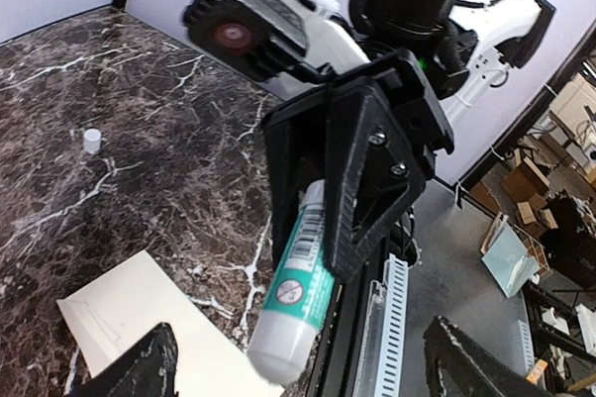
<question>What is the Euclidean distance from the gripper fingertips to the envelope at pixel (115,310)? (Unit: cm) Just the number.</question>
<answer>28.2</answer>
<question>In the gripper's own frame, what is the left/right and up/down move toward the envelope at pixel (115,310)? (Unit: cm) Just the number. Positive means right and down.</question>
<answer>[-18.3, 16.6]</answer>
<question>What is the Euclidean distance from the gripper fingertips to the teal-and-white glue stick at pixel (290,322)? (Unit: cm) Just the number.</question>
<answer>1.2</answer>
